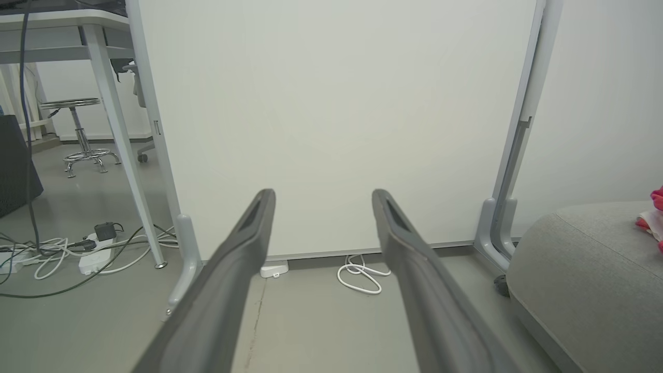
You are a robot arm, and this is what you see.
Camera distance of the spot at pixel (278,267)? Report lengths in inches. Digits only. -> 32.9
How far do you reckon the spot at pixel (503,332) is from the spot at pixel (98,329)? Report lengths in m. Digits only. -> 1.067
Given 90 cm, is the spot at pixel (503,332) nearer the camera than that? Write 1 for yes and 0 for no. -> 1
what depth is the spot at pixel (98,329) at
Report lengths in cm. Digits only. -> 63.7
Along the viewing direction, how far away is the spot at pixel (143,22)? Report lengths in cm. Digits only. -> 54.1
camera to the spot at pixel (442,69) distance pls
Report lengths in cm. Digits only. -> 64.8
